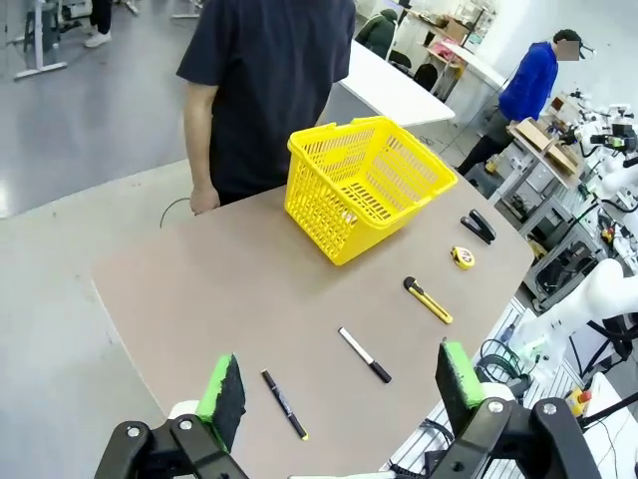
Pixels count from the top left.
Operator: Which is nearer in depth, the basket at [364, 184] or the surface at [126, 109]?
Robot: Going with the basket at [364, 184].
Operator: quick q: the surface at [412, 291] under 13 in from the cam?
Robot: Nope.
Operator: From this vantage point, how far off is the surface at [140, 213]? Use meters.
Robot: Looks like 1.74 m.
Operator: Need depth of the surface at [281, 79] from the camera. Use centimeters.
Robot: Roughly 76 cm from the viewpoint.
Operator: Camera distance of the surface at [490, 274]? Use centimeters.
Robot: Approximately 95 cm.
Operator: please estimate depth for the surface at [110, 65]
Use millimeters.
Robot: 2496 mm.
